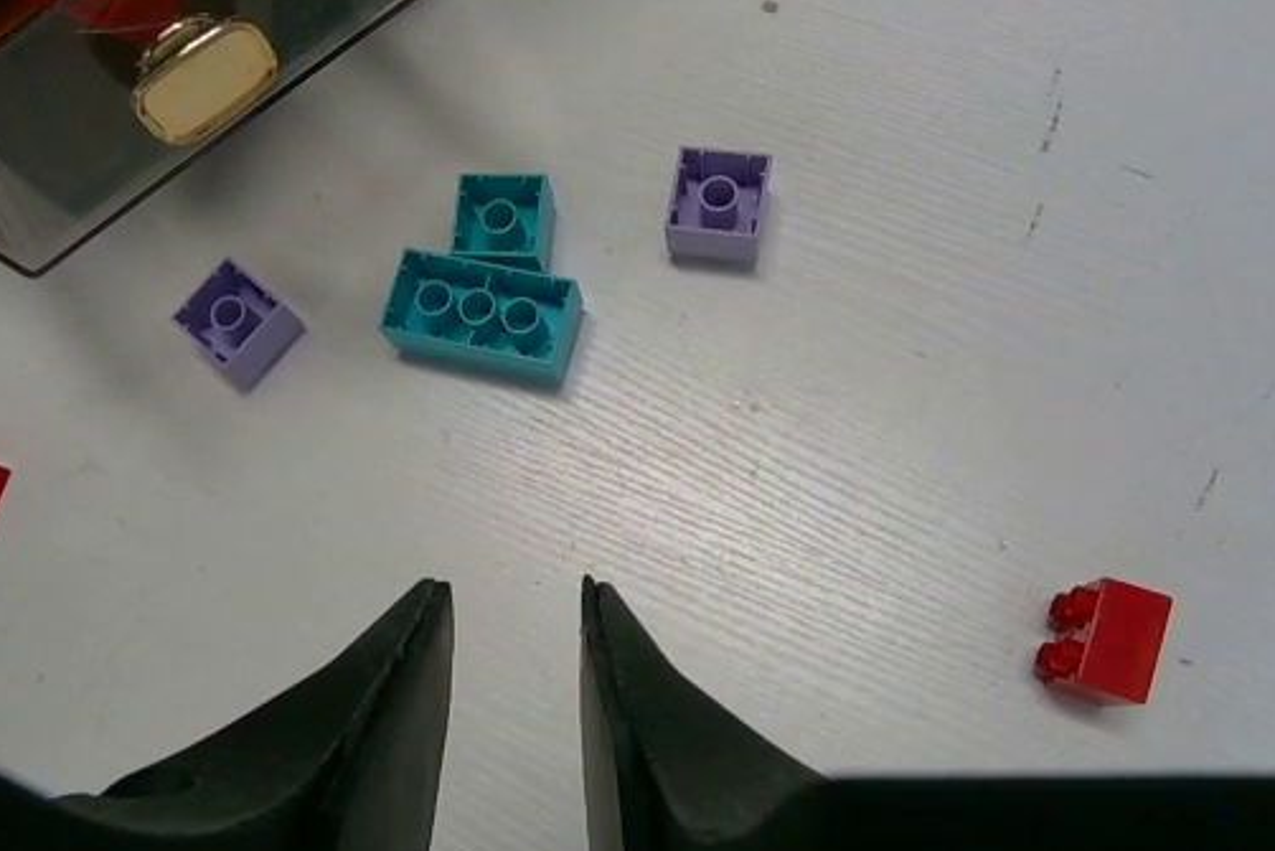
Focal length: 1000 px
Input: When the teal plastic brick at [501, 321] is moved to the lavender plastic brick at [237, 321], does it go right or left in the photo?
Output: left
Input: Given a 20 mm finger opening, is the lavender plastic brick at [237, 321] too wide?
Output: yes
